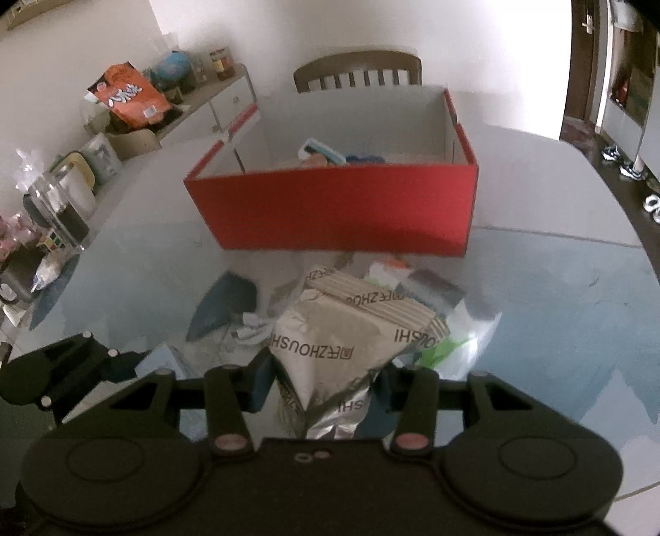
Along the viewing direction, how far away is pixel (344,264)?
approx. 0.312 metres
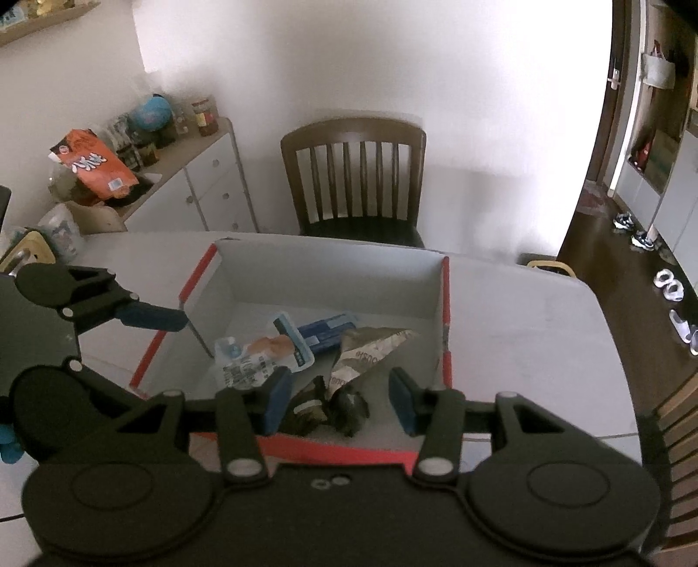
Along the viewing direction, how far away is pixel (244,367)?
approx. 0.340 metres
